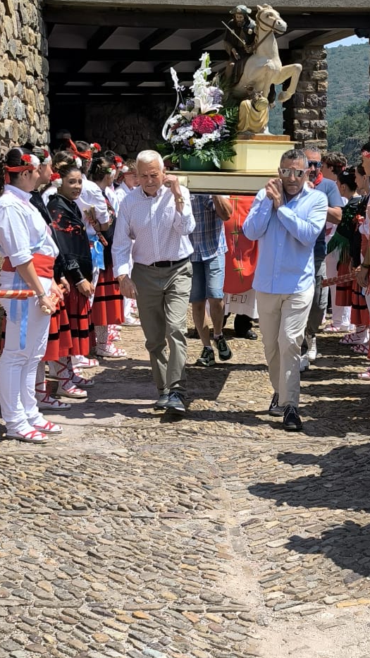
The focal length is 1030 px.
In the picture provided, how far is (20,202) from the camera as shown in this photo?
6.62m

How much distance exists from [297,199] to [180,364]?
1.56 m

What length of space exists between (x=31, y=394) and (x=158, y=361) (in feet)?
3.92

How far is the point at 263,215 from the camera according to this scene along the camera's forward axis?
24.1 feet

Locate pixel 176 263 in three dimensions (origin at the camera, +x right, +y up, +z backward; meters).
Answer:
(-0.06, 0.50, -7.81)

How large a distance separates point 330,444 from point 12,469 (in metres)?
2.13

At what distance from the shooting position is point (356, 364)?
9877 mm

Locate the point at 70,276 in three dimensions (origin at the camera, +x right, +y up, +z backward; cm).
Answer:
(-91, 43, -829)

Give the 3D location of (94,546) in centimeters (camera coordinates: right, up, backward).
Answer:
(-44, -106, -512)

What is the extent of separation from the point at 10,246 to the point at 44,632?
2.98m

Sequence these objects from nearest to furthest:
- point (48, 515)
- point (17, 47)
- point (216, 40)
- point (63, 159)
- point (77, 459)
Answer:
1. point (48, 515)
2. point (77, 459)
3. point (63, 159)
4. point (17, 47)
5. point (216, 40)

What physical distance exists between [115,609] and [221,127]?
5.69m

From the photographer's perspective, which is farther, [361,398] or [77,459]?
[361,398]

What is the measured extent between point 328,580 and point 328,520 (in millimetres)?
791

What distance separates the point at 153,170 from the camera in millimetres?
7623

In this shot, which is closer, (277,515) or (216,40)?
(277,515)

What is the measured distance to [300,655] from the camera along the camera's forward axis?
4024mm

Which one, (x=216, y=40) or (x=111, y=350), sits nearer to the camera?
(x=111, y=350)

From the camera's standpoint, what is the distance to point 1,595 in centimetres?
450

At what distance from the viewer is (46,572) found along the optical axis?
4780 millimetres

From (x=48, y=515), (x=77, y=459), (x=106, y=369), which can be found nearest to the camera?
(x=48, y=515)

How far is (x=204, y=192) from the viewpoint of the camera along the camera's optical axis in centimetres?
913

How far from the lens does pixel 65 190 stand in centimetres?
814
